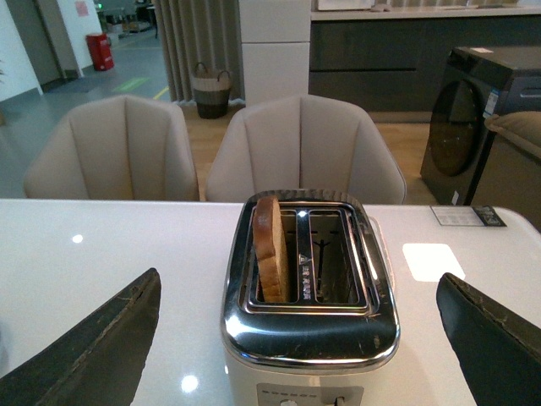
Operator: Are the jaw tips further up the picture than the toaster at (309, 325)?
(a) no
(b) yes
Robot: b
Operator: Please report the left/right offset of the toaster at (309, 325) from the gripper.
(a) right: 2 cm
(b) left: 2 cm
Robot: a
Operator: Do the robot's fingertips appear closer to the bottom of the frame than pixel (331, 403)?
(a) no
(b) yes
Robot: a
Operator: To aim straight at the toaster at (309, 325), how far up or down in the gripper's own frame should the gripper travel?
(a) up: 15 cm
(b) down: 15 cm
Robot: b
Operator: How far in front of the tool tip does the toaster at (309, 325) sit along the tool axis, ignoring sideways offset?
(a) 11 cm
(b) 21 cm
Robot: a
